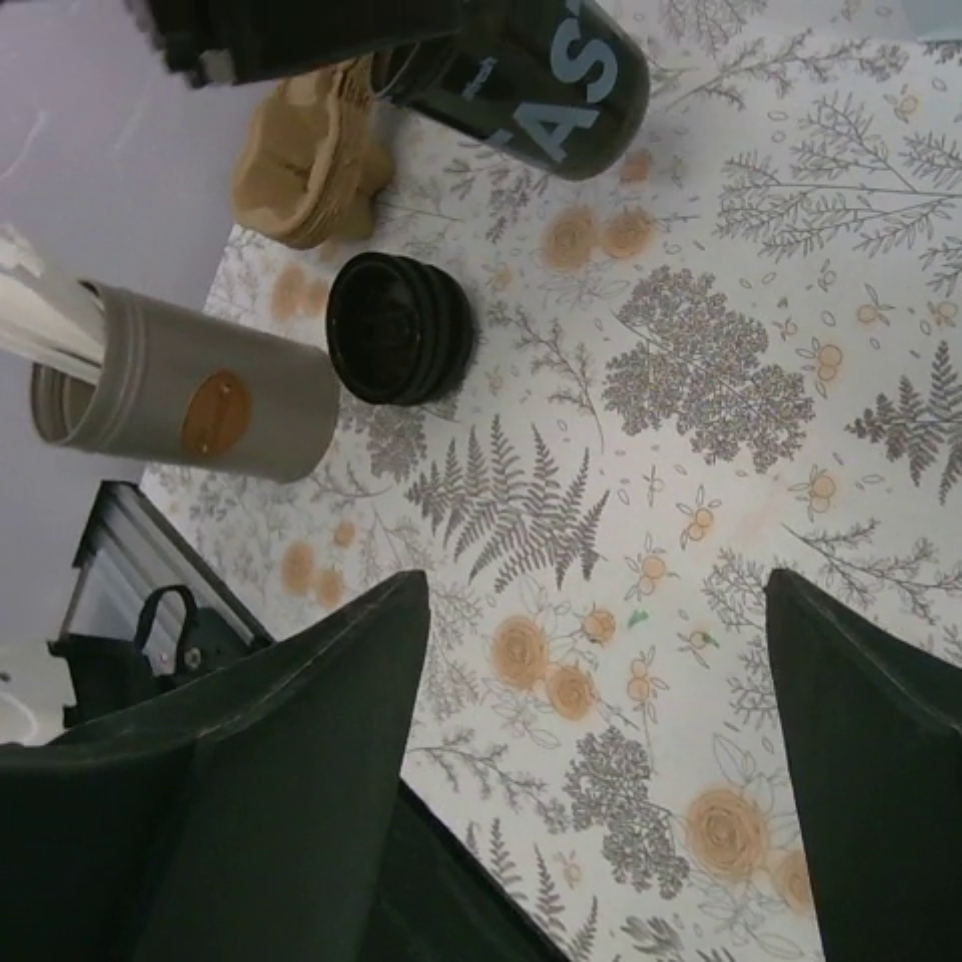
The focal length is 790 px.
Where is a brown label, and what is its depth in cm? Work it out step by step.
Position in the image: (215, 421)
Edges: (216, 373), (216, 455)
Size in pixels = 455 - 373 = 82 px
Physical size: about 5.4 cm
Depth = focal length * physical size / size in pixels = 790 * 5.4 / 82 = 52.0 cm
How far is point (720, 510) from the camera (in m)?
0.38
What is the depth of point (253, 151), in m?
0.53
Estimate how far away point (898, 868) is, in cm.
8.3
